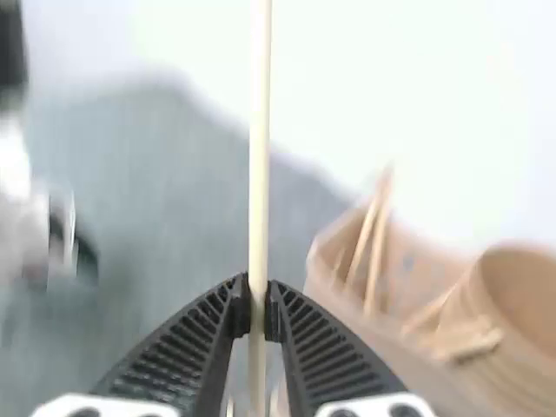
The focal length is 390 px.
- distance from camera to the spot at pixel (238, 265): 15.4 inches
- the spot at pixel (410, 137) z distance from camera: 17.7 inches
- the spot at pixel (182, 360) vs the spot at pixel (167, 144) nearer: the spot at pixel (182, 360)
- the spot at pixel (465, 32) distance to camera: 14.7 inches
- farther one between the spot at pixel (163, 145) and the spot at pixel (87, 209): the spot at pixel (163, 145)
- dist the spot at pixel (465, 32) to the spot at pixel (238, 265): 12.3 inches
